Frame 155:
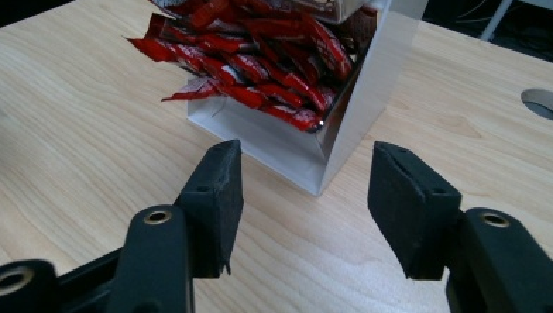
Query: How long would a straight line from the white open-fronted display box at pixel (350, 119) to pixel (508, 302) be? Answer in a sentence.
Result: Going straight from the white open-fronted display box at pixel (350, 119) to pixel (508, 302) covers 14.8cm.
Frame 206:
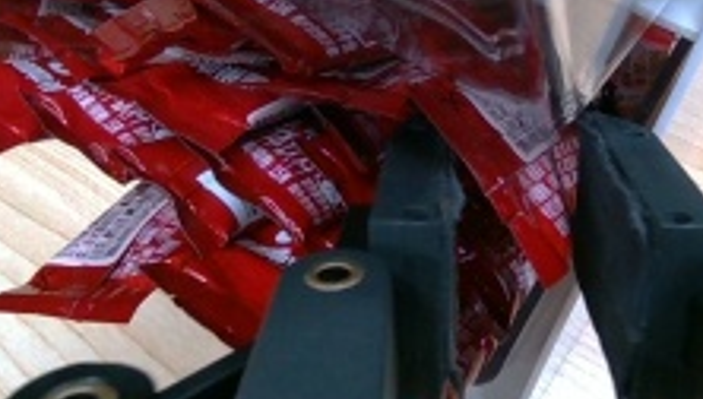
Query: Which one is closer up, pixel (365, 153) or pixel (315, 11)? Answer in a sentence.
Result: Of the two, pixel (365, 153) and pixel (315, 11), the one nearest the camera is pixel (315, 11).
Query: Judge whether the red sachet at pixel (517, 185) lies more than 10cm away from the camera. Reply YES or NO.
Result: NO
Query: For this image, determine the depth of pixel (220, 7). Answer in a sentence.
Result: Pixel (220, 7) sits 9.9cm from the camera.
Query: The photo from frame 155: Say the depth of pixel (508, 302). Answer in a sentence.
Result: The estimated depth of pixel (508, 302) from the camera is 5.0cm.
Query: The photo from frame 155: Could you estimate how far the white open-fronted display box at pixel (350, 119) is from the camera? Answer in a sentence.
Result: The camera's distance to the white open-fronted display box at pixel (350, 119) comes out to 19.0cm.
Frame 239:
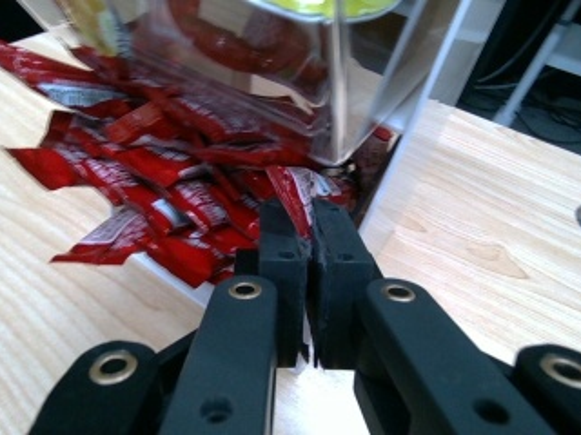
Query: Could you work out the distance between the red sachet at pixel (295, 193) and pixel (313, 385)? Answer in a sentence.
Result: The segment joining the red sachet at pixel (295, 193) and pixel (313, 385) has a length of 12.7cm.
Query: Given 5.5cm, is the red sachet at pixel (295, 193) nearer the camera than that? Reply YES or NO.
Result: NO
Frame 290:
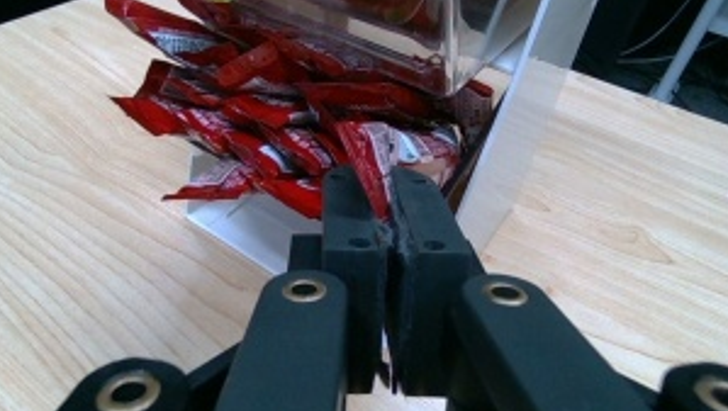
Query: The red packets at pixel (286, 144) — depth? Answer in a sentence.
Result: Measured from the camera, the red packets at pixel (286, 144) are 17.2cm away.
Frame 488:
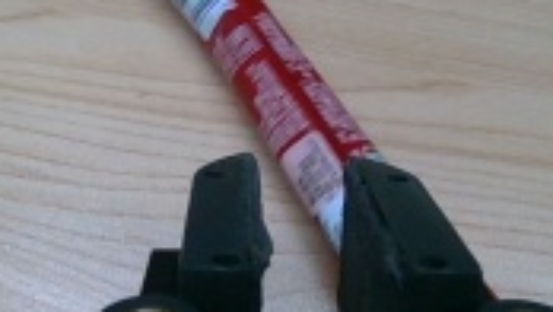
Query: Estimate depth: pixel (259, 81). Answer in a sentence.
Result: Pixel (259, 81) is at a depth of 16.0cm.
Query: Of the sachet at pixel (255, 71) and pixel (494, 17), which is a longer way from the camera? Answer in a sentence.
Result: Between the sachet at pixel (255, 71) and pixel (494, 17), the greater distance from the camera belongs to pixel (494, 17).
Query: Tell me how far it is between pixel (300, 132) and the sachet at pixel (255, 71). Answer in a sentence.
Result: Between pixel (300, 132) and the sachet at pixel (255, 71), the distance is 2.5cm.
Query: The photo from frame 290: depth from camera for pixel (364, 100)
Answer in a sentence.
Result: Seen from the camera, pixel (364, 100) lies at a depth of 16.3cm.
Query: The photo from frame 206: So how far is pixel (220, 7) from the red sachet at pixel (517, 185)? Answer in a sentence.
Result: The straight-line distance between pixel (220, 7) and the red sachet at pixel (517, 185) is 4.9cm.
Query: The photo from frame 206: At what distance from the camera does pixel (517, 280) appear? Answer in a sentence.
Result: The range from the camera to pixel (517, 280) is 9.7cm.
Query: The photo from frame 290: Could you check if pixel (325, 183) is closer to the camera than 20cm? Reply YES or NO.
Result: YES
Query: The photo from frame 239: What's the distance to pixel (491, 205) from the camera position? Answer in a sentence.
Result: The camera sees pixel (491, 205) at a depth of 30.2cm.
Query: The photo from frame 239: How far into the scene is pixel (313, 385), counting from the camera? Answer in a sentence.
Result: The distance between the lens and pixel (313, 385) is 19.3cm.
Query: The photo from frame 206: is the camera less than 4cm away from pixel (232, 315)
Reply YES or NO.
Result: NO
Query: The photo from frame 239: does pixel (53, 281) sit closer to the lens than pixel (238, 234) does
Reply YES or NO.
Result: NO
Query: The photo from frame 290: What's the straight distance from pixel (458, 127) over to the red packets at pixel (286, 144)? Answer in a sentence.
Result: The actual distance between pixel (458, 127) and the red packets at pixel (286, 144) is close to 5.8cm.
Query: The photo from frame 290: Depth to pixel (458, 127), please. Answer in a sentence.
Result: In camera coordinates, pixel (458, 127) has a depth of 17.8cm.
